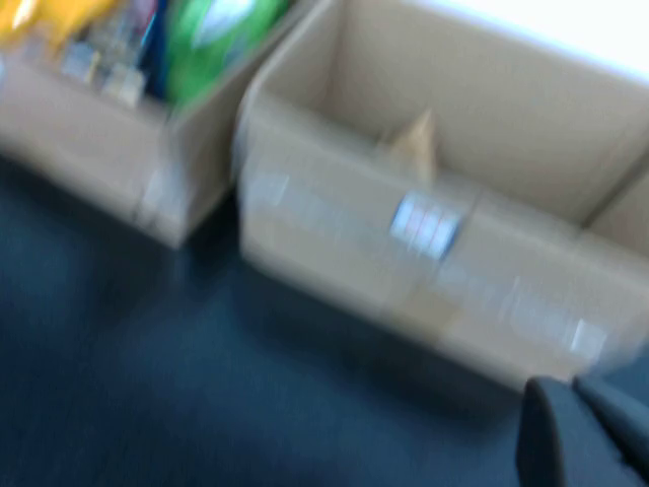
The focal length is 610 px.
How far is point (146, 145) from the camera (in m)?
0.434
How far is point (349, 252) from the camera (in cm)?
43.5
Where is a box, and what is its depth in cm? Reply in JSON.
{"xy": [494, 281], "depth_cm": 38.2}
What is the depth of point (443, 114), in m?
0.520
